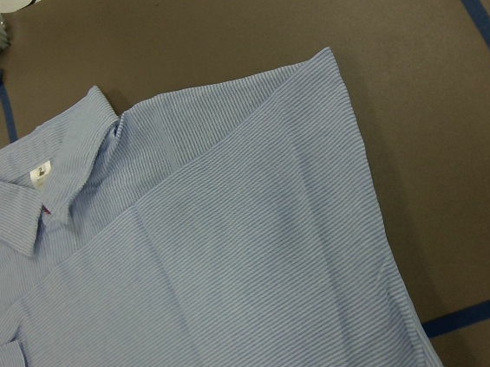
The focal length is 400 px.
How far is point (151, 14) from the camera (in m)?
0.354
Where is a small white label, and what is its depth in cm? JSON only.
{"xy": [39, 174], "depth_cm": 36.7}
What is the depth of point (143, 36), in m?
0.353
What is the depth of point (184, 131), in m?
0.324
